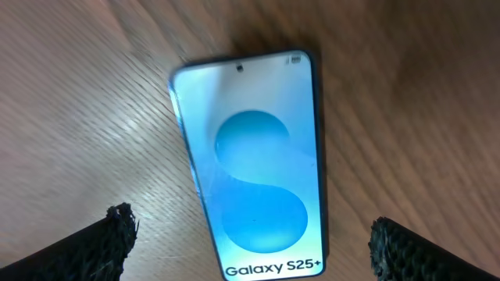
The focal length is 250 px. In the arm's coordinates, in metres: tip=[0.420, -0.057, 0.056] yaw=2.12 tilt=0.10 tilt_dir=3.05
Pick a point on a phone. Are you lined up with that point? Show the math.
Phone: pixel (245, 98)
Going straight down, the gripper lands at: (244, 162)
Offset right in the picture ≈ 0.000 m
Offset up in the picture ≈ 0.037 m
Picture right, in the arm's axes = (cos(yaw), sin(yaw)) = (cos(2.12), sin(2.12)) = (-0.522, 0.853)
Picture up, in the arm's axes = (-sin(yaw), cos(yaw)) = (-0.853, -0.522)
Move = offset right × picture right + offset up × picture up = 0.000 × (-0.522, 0.853) + 0.037 × (-0.853, -0.522) = (-0.032, -0.019) m
Goal = tip + move = (0.420, -0.057) + (-0.032, -0.019) = (0.388, -0.076) m
Length of the move = √((-0.032)² + (-0.019)²) = 0.037 m
Lined up (within 0.02 m)? 0.037 ≥ 0.02, so no
